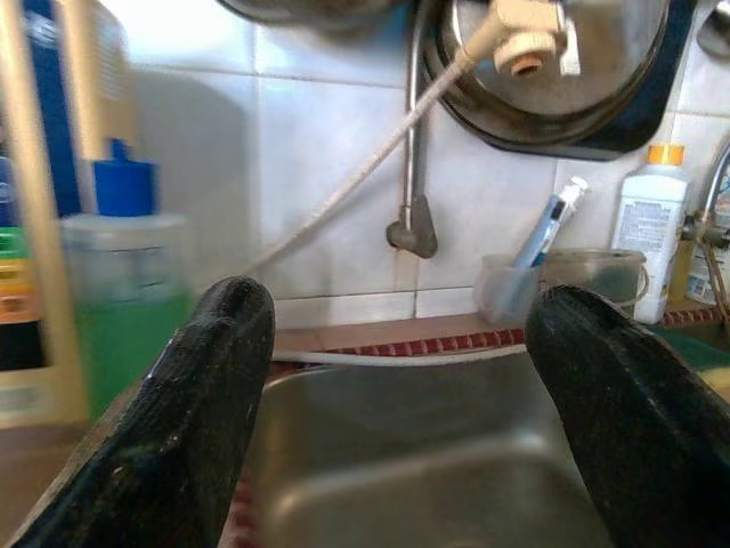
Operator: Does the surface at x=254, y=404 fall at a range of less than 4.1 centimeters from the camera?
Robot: Nope
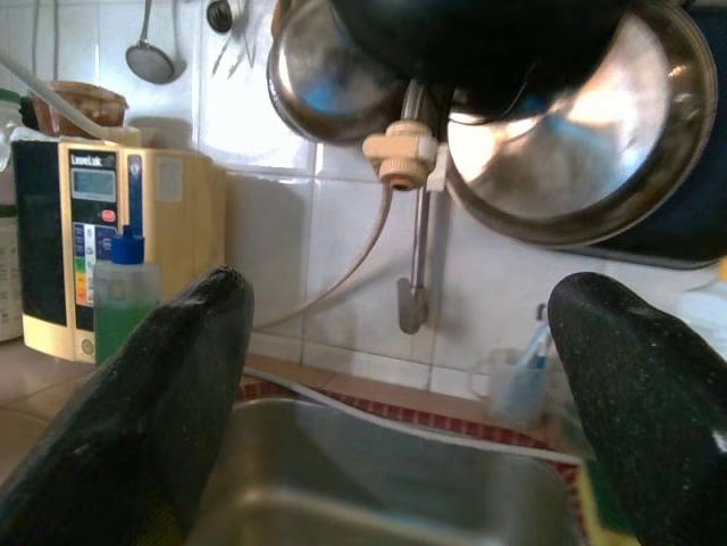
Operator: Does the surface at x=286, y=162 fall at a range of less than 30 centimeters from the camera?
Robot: Nope
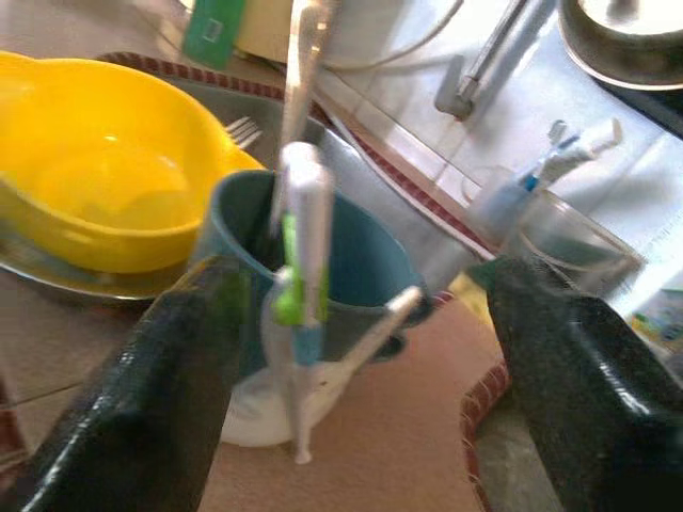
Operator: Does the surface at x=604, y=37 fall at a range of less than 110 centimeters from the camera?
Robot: Yep
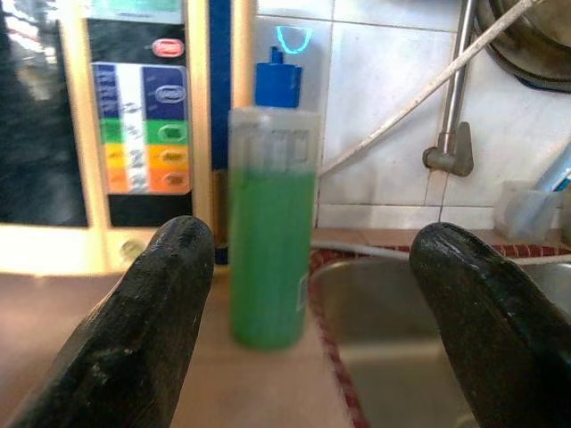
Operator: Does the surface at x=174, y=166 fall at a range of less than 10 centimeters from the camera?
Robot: Nope
